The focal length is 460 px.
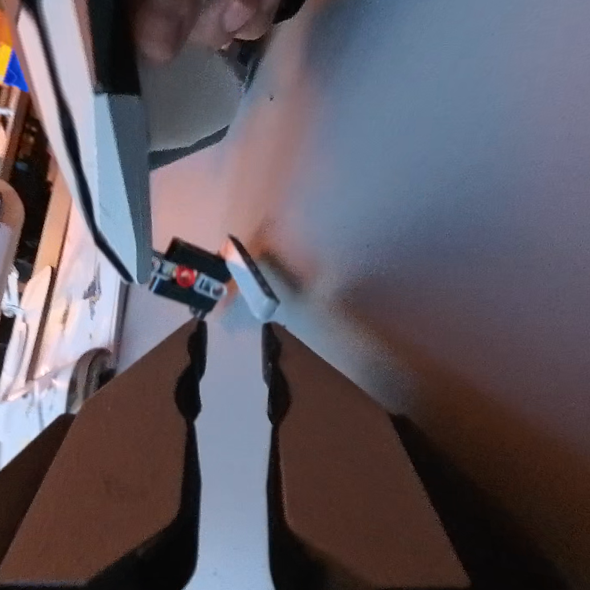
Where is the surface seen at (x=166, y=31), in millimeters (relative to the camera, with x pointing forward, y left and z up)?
(150, 41, 77)

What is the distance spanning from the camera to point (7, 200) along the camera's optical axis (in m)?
0.50

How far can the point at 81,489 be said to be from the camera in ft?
0.23

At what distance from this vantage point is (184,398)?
9.8cm

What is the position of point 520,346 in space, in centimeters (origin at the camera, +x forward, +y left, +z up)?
(10.9, -4.9, -1.3)

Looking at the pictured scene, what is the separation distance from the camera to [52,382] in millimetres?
309

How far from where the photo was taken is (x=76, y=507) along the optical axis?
0.07 meters

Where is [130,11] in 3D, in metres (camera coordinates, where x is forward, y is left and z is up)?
(0.148, 0.051, 0.082)

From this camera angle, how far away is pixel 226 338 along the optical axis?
20.1 cm

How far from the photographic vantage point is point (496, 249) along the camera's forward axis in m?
0.12

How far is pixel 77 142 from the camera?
0.17m

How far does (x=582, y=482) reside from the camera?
9.1cm
